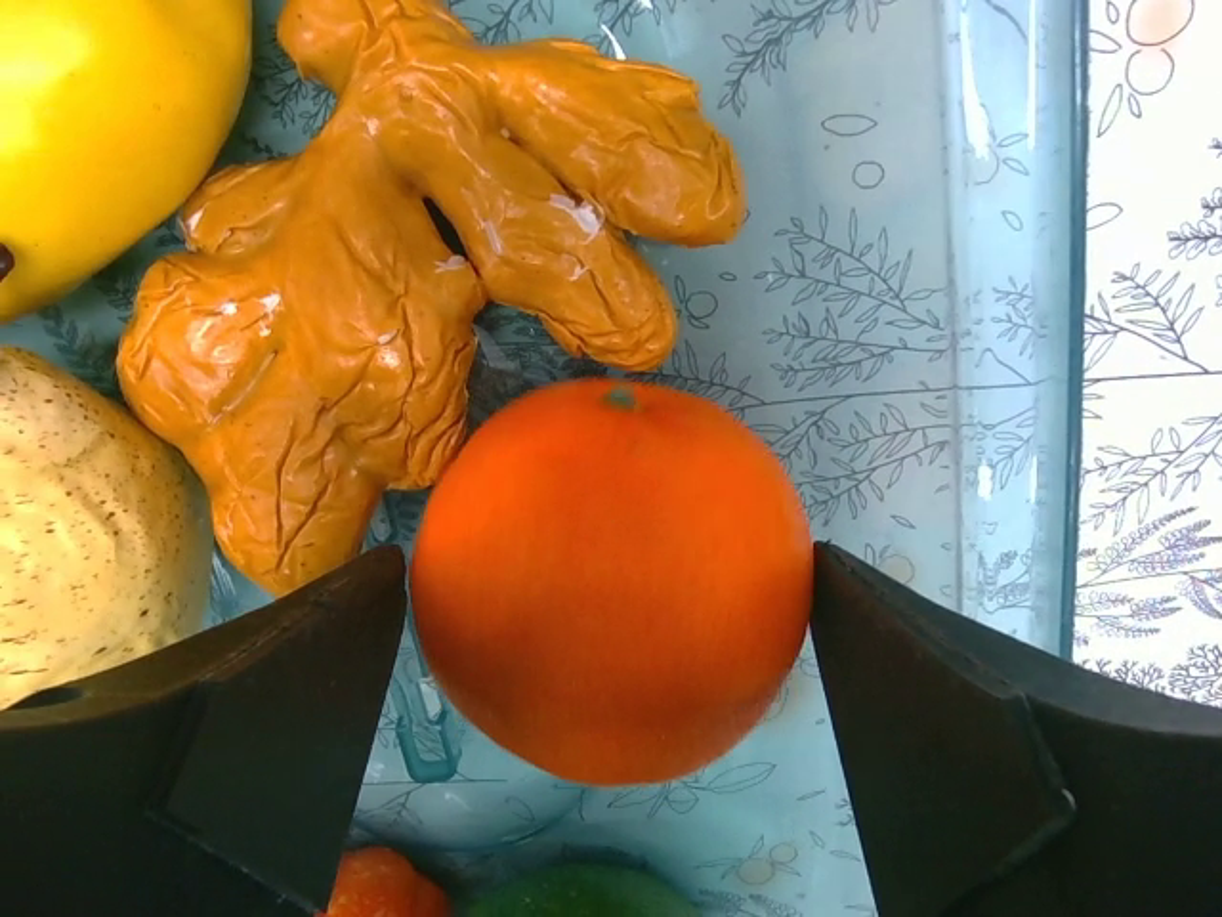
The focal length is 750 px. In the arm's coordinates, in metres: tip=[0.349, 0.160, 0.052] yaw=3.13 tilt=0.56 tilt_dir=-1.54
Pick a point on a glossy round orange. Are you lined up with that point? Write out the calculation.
Glossy round orange: pixel (613, 562)
Where the gripper would land: (604, 563)
Error right in the image: about 0.004 m
Error up in the image: about 0.017 m
Image right, in the arm's axes = (cos(yaw), sin(yaw)) = (cos(3.13), sin(3.13)) = (-1.000, 0.012)
Image up, in the arm's axes = (-sin(yaw), cos(yaw)) = (-0.012, -1.000)
Move = error right * image right + error up * image up = 0.004 * (-1.000, 0.012) + 0.017 * (-0.012, -1.000) = (-0.004, -0.017) m
Goal = tip + move = (0.349, 0.160) + (-0.004, -0.017) = (0.345, 0.143) m
Distance to move = sqrt((-0.004)^2 + (-0.017)^2) = 0.017 m
Lined up (within 0.02 m)? 0.017 < 0.02, so yes
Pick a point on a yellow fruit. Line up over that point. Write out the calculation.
Yellow fruit: pixel (121, 90)
Where the gripper would land: (604, 563)
Error right in the image: about -0.074 m
Error up in the image: about 0.085 m
Image right, in the arm's axes = (cos(yaw), sin(yaw)) = (cos(3.13), sin(3.13)) = (-1.000, 0.012)
Image up, in the arm's axes = (-sin(yaw), cos(yaw)) = (-0.012, -1.000)
Move = error right * image right + error up * image up = -0.074 * (-1.000, 0.012) + 0.085 * (-0.012, -1.000) = (0.073, -0.086) m
Goal = tip + move = (0.349, 0.160) + (0.073, -0.086) = (0.422, 0.074) m
Distance to move = sqrt(0.073^2 + (-0.086)^2) = 0.113 m
Lined up before moving (within 0.02 m)? 0.113 >= 0.02, so no
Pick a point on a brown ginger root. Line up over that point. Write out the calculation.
Brown ginger root: pixel (298, 348)
Where the gripper would land: (604, 563)
Error right in the image: about -0.056 m
Error up in the image: about 0.042 m
Image right, in the arm's axes = (cos(yaw), sin(yaw)) = (cos(3.13), sin(3.13)) = (-1.000, 0.012)
Image up, in the arm's axes = (-sin(yaw), cos(yaw)) = (-0.012, -1.000)
Move = error right * image right + error up * image up = -0.056 * (-1.000, 0.012) + 0.042 * (-0.012, -1.000) = (0.055, -0.043) m
Goal = tip + move = (0.349, 0.160) + (0.055, -0.043) = (0.404, 0.117) m
Distance to move = sqrt(0.055^2 + (-0.043)^2) = 0.070 m
Lined up before moving (within 0.02 m)? 0.070 >= 0.02, so no
